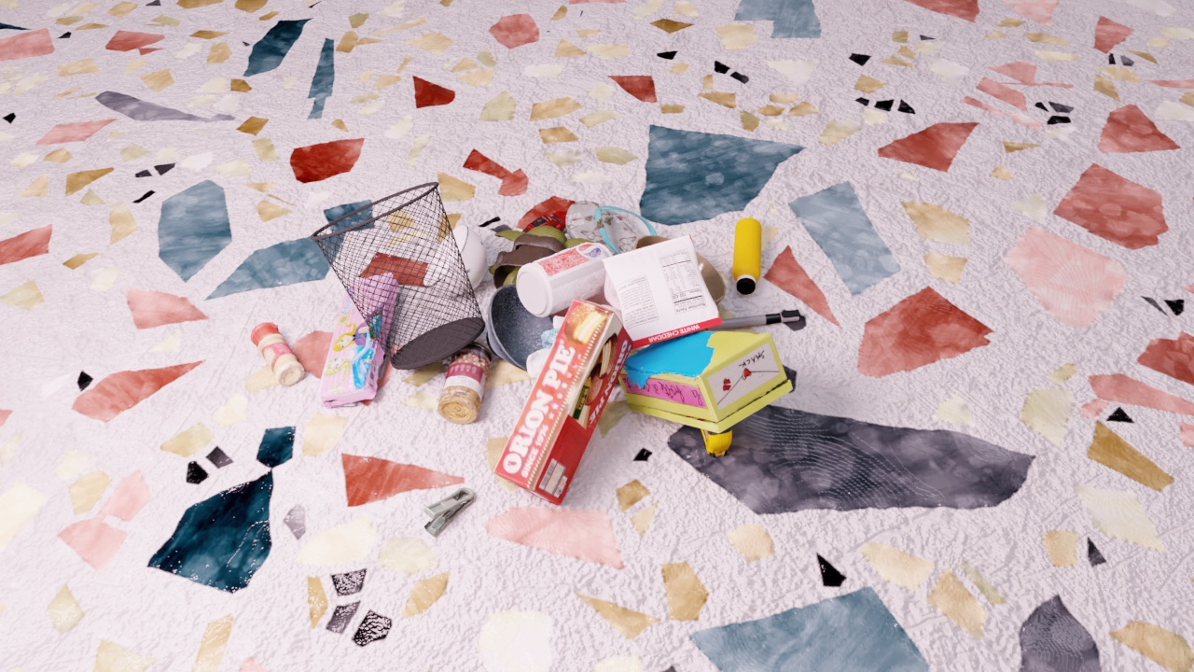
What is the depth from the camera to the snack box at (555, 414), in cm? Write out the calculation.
Edges: (610, 306), (527, 490)
Real span across the line of sight: about 25.0 cm
Span in the image = sqrt((610 - 527)^2 + (490 - 306)^2) = 202 px
Focal length: about 860 px
Distance = focal length * real span / span in the image = 860 * 25.0 / 202 = 106.4 cm
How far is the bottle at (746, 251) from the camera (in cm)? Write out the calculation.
Edges: (749, 217), (744, 294)
Real span across the line of sight: about 12.1 cm
Span in the image = sqrt((749 - 744)^2 + (294 - 217)^2) = 77 px
Distance = focal length * real span / span in the image = 860 * 12.1 / 77 = 135.1 cm
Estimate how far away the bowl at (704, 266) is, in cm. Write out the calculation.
Edges: (640, 237), (724, 295)
Real span across the line of sight: about 15.0 cm
Span in the image = sqrt((724 - 640)^2 + (295 - 237)^2) = 102 px
Distance = focal length * real span / span in the image = 860 * 15.0 / 102 = 126.5 cm
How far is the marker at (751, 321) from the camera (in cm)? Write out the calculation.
Edges: (712, 327), (805, 326)
Real span across the line of sight: about 13.7 cm
Span in the image = sqrt((805 - 712)^2 + (327 - 326)^2) = 93 px
Distance = focal length * real span / span in the image = 860 * 13.7 / 93 = 126.7 cm
